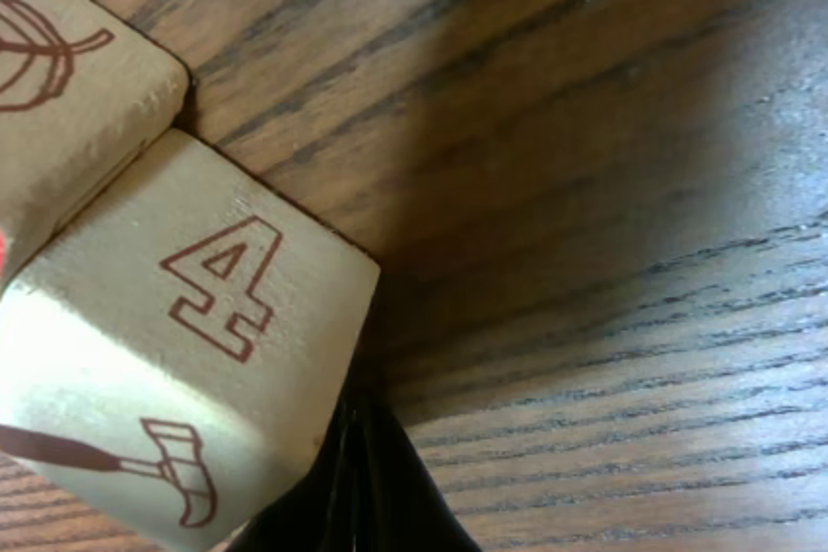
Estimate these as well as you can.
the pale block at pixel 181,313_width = 3.0 centimeters
